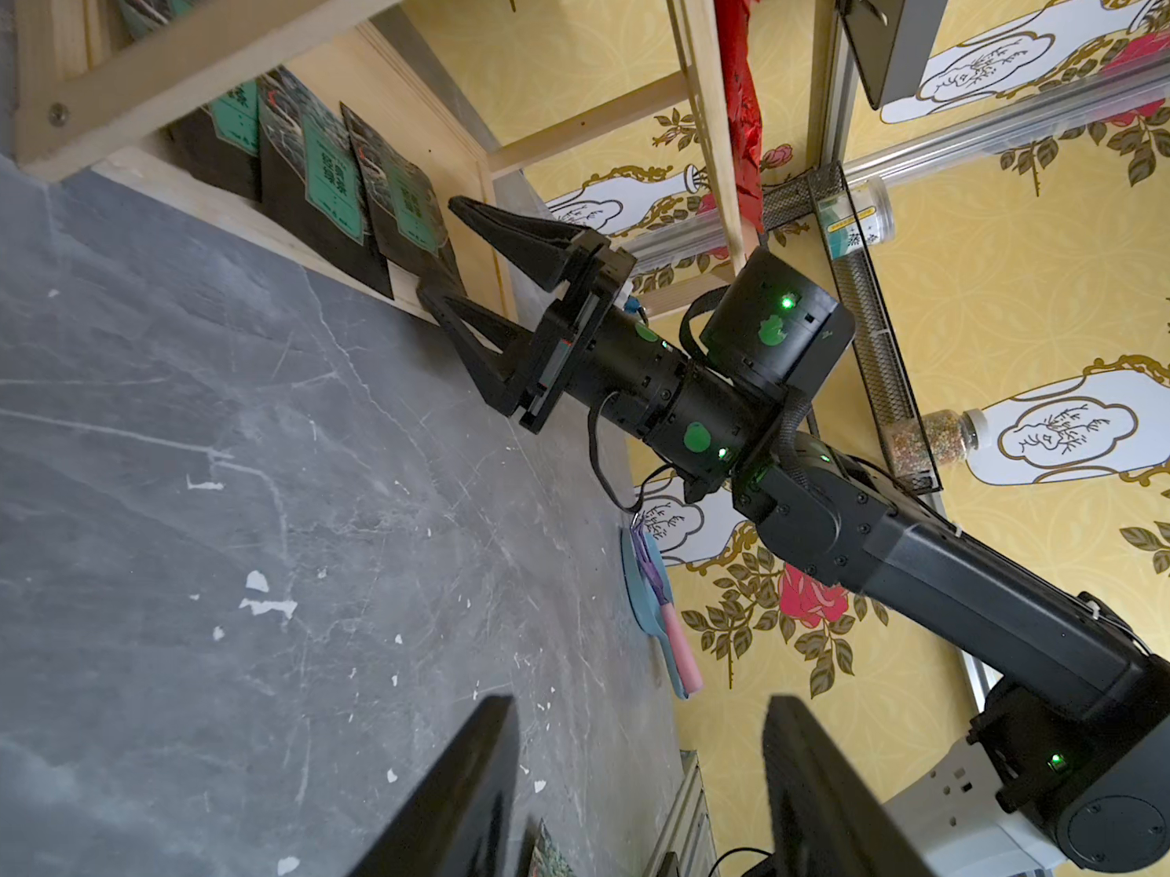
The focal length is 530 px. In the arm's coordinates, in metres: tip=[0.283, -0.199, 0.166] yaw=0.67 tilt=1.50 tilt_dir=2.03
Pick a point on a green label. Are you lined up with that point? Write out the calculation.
Green label: pixel (327, 161)
Going straight down, the gripper lands at: (6, 827)
Error right in the picture ≈ -0.076 m (measured in the arm's xy plane; from this camera angle, the point appears right of the landing spot)
Error up in the picture ≈ 0.235 m
Picture right, in the arm's axes = (cos(yaw), sin(yaw)) = (cos(0.67), sin(0.67)) = (0.784, 0.621)
Picture up, in the arm's axes = (-sin(yaw), cos(yaw)) = (-0.621, 0.784)
Move = error right · picture right + error up · picture up = -0.076 · (0.784, 0.621) + 0.235 · (-0.621, 0.784) = (-0.206, 0.137) m
Goal = tip + move = (0.283, -0.199) + (-0.206, 0.137) = (0.077, -0.062) m
Distance to move = √((-0.206)² + 0.137²) = 0.247 m
Lined up (within 0.02 m)? 0.247 ≥ 0.02, so no
